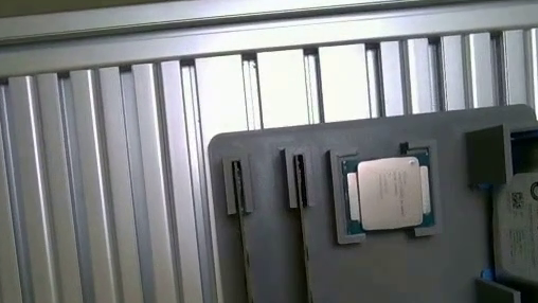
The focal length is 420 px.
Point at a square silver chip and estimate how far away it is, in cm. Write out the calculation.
Position in the image: (391, 199)
Edges: (387, 157), (393, 228)
Apparent span = √((393 − 387)² + (228 − 157)²) = 71 px
True span ≈ 4.2 cm
Distance from the camera = focal length × true span ÷ apparent span = 420 × 4.2 ÷ 71 = 24.8 cm
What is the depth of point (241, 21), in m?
0.269
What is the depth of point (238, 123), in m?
0.270
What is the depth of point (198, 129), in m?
0.271
